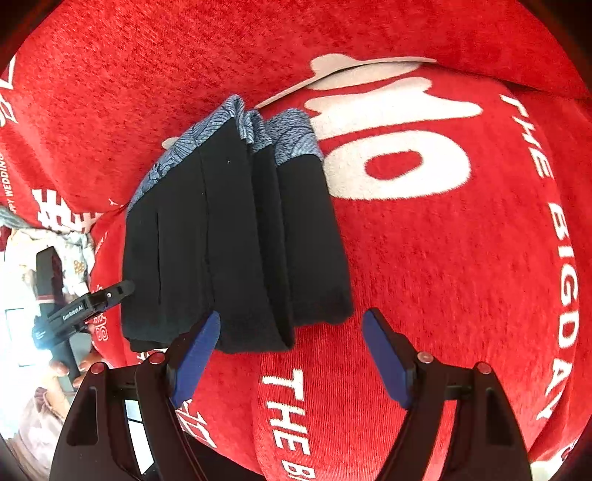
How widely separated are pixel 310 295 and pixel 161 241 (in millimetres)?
140

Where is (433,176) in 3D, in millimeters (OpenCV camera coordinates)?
(103, -54, 134)

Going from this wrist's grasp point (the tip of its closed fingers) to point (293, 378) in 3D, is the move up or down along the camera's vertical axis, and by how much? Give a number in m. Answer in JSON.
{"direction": "down", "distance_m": 0.068}

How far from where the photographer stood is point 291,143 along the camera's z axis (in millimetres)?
153

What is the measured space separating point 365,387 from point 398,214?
12.9cm

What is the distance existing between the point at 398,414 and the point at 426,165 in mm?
187

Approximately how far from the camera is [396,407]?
0.128 m

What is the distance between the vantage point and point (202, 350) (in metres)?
0.087

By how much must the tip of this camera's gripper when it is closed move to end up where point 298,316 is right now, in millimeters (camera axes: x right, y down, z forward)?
(3, 3, 7)

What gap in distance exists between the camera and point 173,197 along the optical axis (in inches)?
6.82

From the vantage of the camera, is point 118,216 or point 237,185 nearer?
point 237,185

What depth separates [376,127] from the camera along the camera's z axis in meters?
0.158

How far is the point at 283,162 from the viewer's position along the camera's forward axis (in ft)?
0.497

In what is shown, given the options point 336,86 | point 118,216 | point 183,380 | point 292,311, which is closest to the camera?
point 183,380

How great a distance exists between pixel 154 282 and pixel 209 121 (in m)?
0.153

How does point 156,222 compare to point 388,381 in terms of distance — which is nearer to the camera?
point 388,381

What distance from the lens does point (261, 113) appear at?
0.217 metres

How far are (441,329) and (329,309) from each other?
81 millimetres

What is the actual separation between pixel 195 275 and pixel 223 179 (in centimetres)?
7.0

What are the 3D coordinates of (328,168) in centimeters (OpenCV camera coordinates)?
(3.1, -6.8, 17.6)

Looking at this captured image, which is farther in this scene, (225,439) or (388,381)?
(225,439)

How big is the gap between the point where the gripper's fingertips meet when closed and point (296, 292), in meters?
0.015

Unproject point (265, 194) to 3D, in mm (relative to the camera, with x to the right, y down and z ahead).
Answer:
(-17, -37, 143)

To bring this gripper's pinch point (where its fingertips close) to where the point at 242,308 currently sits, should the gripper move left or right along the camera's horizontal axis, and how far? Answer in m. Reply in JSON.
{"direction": "left", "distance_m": 0.030}

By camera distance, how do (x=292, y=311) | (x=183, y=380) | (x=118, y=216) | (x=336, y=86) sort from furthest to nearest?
(x=118, y=216) > (x=336, y=86) > (x=292, y=311) > (x=183, y=380)

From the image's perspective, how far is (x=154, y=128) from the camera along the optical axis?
0.659 ft

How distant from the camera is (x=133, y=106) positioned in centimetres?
15.9
